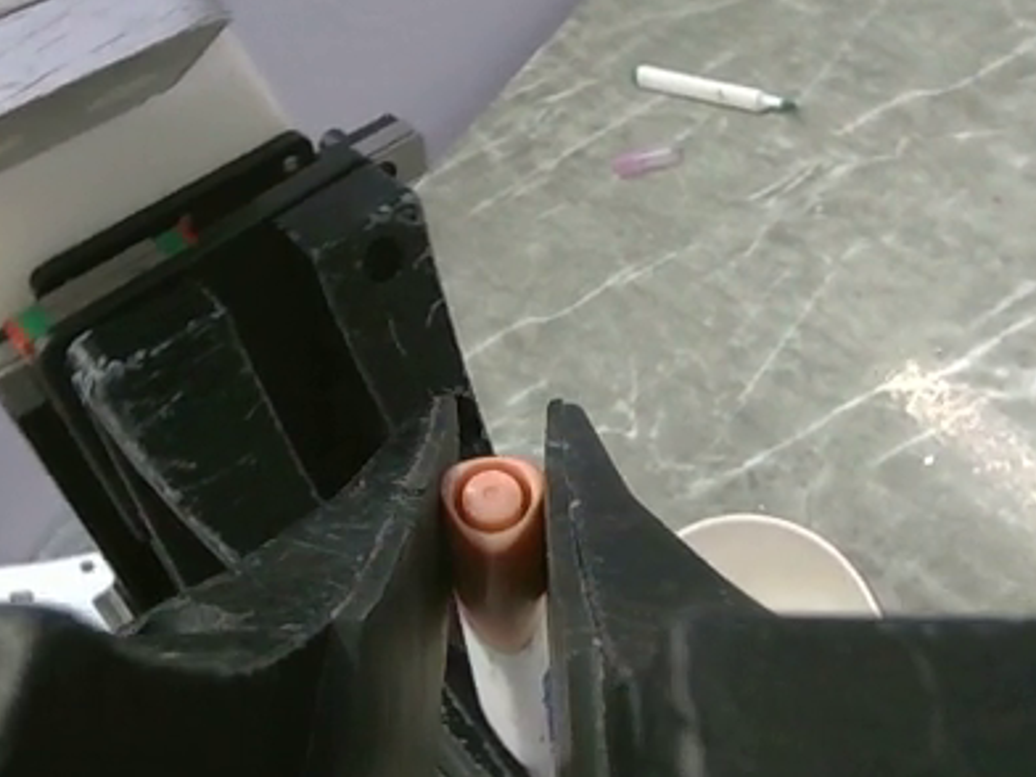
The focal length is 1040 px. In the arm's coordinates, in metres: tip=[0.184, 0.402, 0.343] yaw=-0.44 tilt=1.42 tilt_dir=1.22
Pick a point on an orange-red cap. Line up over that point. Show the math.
Orange-red cap: pixel (495, 516)
Where the gripper would land: (994, 721)
Gap right in the image: about 0.014 m (measured parallel to the ground, though from here the point appears left of the landing spot)
Gap up in the image: about -0.021 m (measured parallel to the ground, though from here the point appears above the landing spot)
Image right, in the arm's axes = (cos(yaw), sin(yaw)) = (cos(-0.44), sin(-0.44)) = (0.905, -0.426)
Image up, in the arm's axes = (-sin(yaw), cos(yaw)) = (0.426, 0.905)
Move = gap right * image right + gap up * image up = 0.014 * (0.905, -0.426) + (-0.021) * (0.426, 0.905) = (0.004, -0.025) m
Target = tip + move = (0.184, 0.402) + (0.004, -0.025) = (0.188, 0.377) m
Distance to move = sqrt(0.004^2 + (-0.025)^2) = 0.025 m
Lined up before moving (within 0.02 m)? 0.025 >= 0.02, so no
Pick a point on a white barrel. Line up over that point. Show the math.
White barrel: pixel (524, 675)
Where the gripper would land: (994, 721)
Gap right in the image: about -0.007 m
Gap up in the image: about -0.031 m (measured parallel to the ground, though from here the point appears above the landing spot)
Image right, in the arm's axes = (cos(yaw), sin(yaw)) = (cos(-0.44), sin(-0.44)) = (0.905, -0.426)
Image up, in the arm's axes = (-sin(yaw), cos(yaw)) = (0.426, 0.905)
Move = gap right * image right + gap up * image up = -0.007 * (0.905, -0.426) + (-0.031) * (0.426, 0.905) = (-0.020, -0.025) m
Target = tip + move = (0.184, 0.402) + (-0.020, -0.025) = (0.164, 0.377) m
Distance to move = sqrt((-0.020)^2 + (-0.025)^2) = 0.032 m
Lined up before moving (within 0.02 m)? 0.032 >= 0.02, so no
